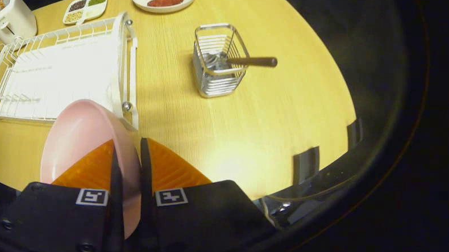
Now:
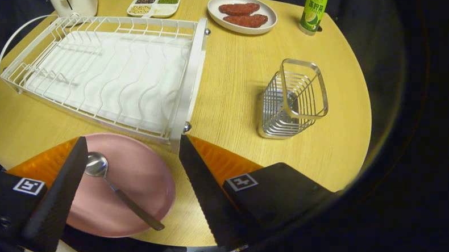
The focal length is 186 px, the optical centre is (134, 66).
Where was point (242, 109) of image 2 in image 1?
[181, 79]
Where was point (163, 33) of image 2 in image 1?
[95, 33]
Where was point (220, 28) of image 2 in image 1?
[147, 13]
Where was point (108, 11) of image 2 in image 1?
[46, 25]
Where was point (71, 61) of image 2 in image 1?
[27, 80]
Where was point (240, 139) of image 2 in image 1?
[186, 104]
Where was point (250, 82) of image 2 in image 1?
[182, 52]
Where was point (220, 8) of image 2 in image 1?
out of view
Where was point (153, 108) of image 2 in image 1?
[106, 99]
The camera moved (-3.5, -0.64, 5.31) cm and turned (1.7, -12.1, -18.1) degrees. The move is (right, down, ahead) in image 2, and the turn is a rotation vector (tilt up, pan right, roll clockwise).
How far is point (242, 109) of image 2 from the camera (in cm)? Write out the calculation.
Match in image 1: (181, 79)
Lens distortion: too large to triangulate
Depth ≈ 25.7 cm
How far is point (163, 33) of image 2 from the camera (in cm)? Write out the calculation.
Match in image 1: (95, 33)
Lens distortion: too large to triangulate
Depth ≈ 44.4 cm
